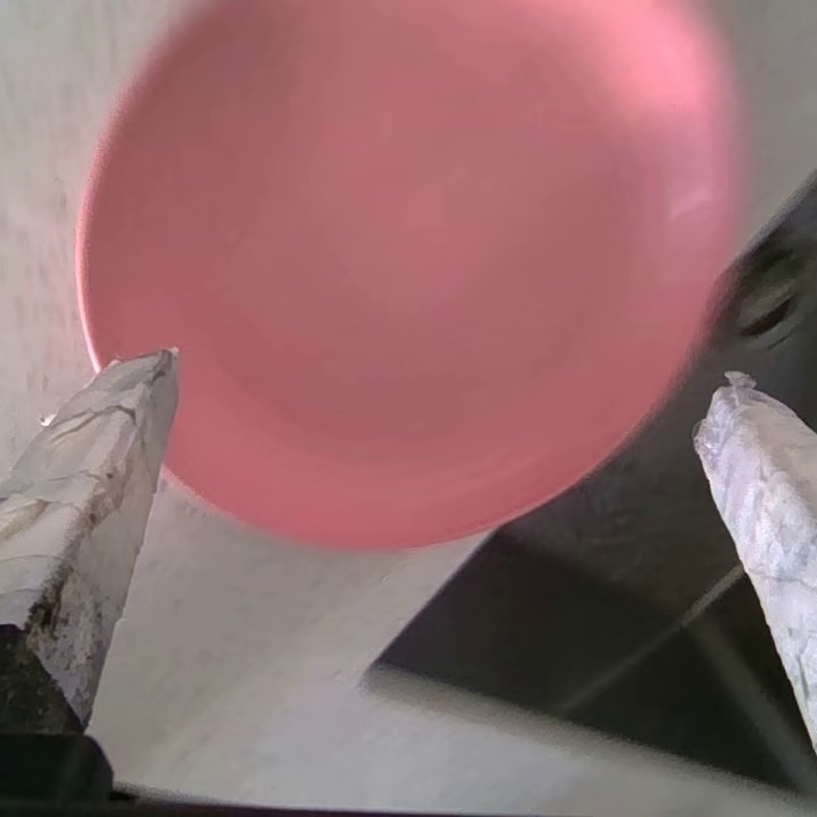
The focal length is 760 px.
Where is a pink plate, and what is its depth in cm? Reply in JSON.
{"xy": [409, 212], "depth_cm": 24.5}
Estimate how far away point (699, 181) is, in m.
0.242
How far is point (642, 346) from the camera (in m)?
0.275
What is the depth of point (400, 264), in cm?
25.3
